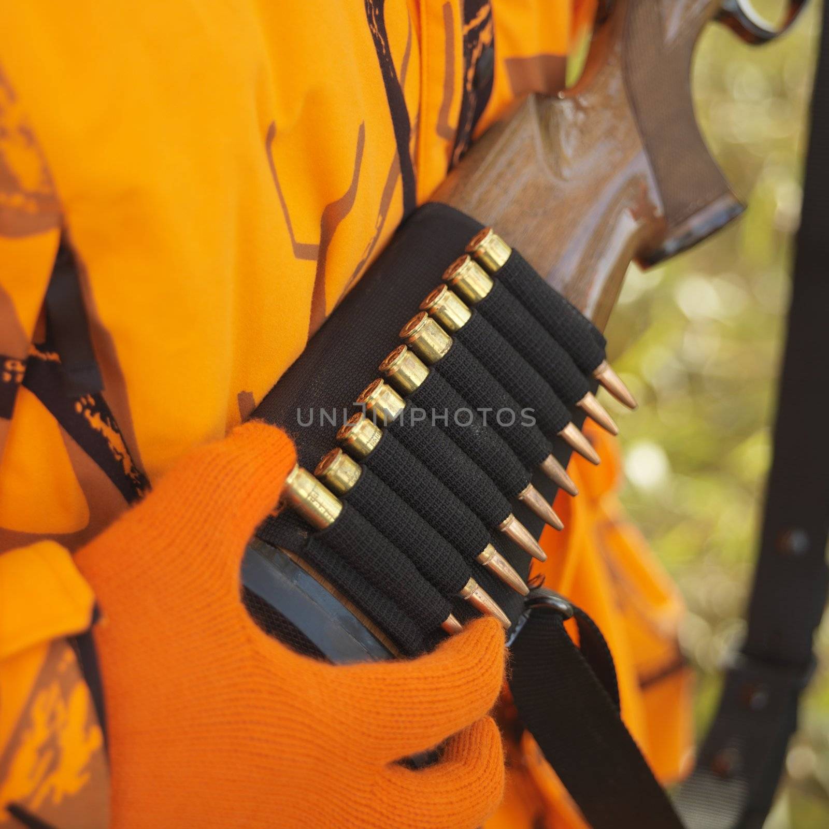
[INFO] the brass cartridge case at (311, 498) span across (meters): 0.012
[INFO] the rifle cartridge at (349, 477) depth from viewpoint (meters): 0.416
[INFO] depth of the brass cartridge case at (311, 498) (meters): 0.403
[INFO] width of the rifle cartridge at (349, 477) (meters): 0.010
